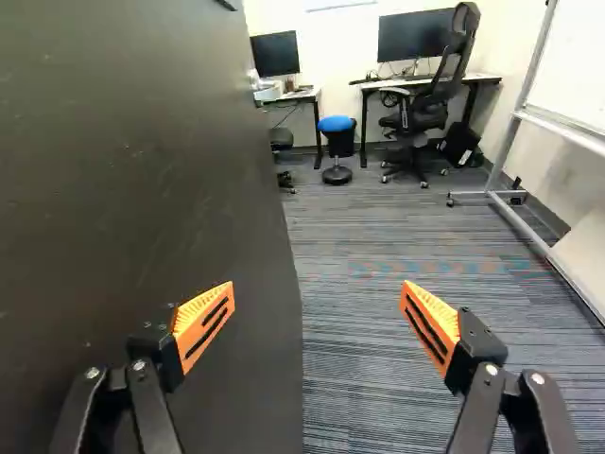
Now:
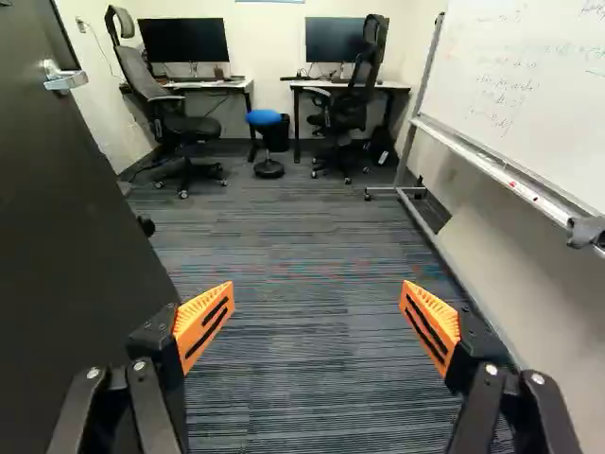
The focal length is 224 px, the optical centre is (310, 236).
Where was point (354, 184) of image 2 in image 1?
[431, 189]
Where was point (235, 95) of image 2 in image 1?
[305, 104]
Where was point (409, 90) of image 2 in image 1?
[500, 80]
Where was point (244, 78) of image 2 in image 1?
[312, 87]
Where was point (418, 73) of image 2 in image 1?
[510, 60]
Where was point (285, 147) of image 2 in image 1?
[351, 151]
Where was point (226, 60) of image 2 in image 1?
[297, 71]
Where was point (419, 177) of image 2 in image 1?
[515, 178]
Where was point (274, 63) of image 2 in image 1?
[343, 69]
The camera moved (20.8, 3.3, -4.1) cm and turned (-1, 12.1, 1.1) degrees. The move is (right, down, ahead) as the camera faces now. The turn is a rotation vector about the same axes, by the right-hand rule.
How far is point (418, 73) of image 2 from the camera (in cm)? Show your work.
Same point in image 1: (510, 60)
Lens distortion: too large to triangulate
Depth ~ 212.6 cm
